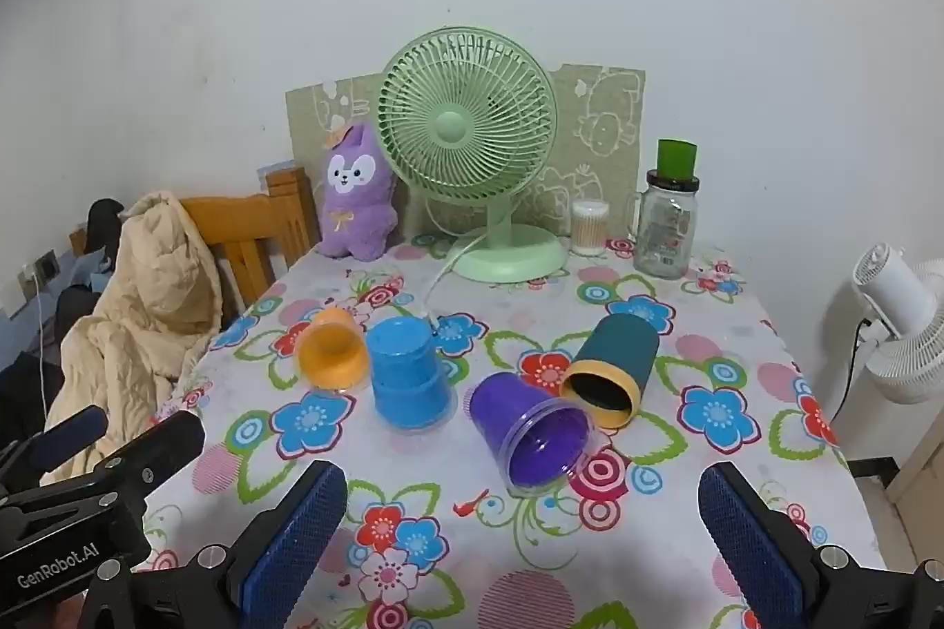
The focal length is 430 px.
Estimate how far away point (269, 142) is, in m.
0.613
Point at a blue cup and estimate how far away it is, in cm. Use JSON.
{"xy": [407, 375], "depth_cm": 31.4}
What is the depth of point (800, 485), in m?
0.280
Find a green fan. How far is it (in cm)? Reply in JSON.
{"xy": [470, 148], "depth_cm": 41.8}
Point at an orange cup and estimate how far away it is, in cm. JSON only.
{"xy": [329, 349], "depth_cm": 40.3}
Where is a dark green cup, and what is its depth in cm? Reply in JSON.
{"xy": [612, 372], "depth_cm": 31.9}
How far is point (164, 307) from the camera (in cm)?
57.1
